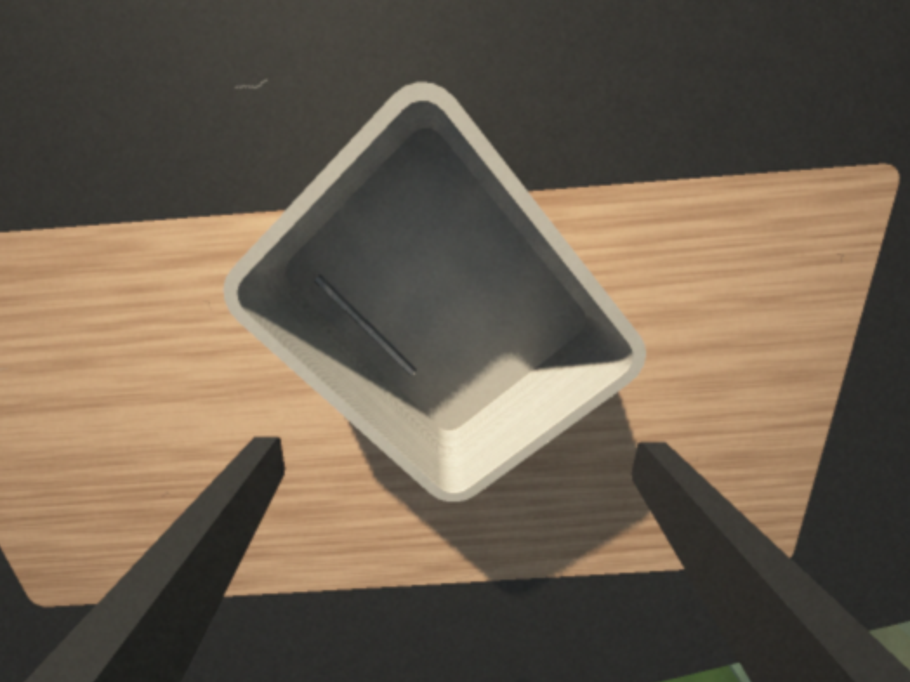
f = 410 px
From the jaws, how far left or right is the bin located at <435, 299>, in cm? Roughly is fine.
1 cm left
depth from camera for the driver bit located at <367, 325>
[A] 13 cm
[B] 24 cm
B
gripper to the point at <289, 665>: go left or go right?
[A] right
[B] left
B
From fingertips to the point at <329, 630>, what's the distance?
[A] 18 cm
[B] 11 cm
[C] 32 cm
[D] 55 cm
C
